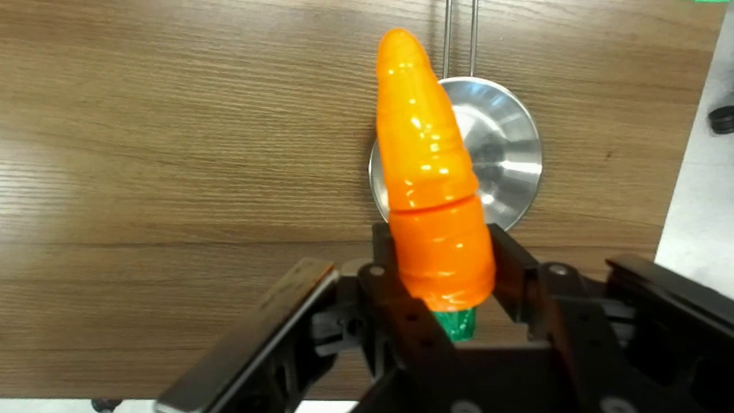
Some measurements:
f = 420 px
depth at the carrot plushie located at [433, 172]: 14.1 centimetres
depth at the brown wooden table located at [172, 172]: 33.6 centimetres
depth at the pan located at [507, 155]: 35.3 centimetres
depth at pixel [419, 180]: 14.2 centimetres
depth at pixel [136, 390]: 38.7 centimetres
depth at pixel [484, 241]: 14.7 centimetres
